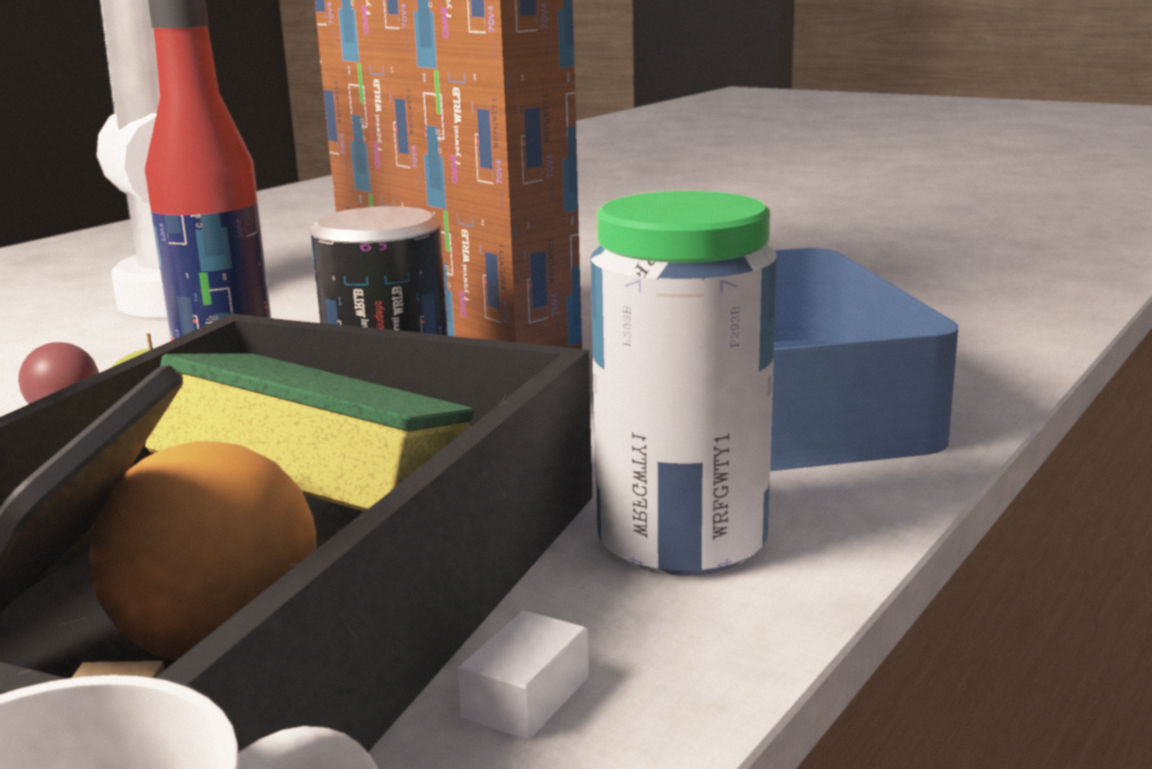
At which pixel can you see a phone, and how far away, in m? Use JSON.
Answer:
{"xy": [76, 484], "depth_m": 0.348}

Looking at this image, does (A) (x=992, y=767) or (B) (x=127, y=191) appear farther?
(A) (x=992, y=767)

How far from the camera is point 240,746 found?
1.080ft

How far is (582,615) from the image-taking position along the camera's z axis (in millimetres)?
476

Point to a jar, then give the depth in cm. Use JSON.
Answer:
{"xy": [683, 378], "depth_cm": 46.7}

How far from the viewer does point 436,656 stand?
1.431 feet

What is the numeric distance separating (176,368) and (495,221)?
0.769 ft

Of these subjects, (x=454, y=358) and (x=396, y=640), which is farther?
(x=454, y=358)

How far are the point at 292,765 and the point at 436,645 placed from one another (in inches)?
6.80

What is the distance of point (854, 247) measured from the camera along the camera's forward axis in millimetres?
1034

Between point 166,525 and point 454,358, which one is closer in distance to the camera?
point 166,525

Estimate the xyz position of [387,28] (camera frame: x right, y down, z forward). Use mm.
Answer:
(-110, -207, 695)

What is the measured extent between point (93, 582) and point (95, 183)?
3996 mm

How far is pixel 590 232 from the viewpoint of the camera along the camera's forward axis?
3.658 feet

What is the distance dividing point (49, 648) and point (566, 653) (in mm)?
202

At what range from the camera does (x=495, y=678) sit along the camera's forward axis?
400mm

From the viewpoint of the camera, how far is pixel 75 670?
44.2 cm

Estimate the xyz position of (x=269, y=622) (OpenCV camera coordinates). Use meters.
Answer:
(-0.086, 0.067, 0.336)

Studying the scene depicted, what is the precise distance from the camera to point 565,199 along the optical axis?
26.70 inches
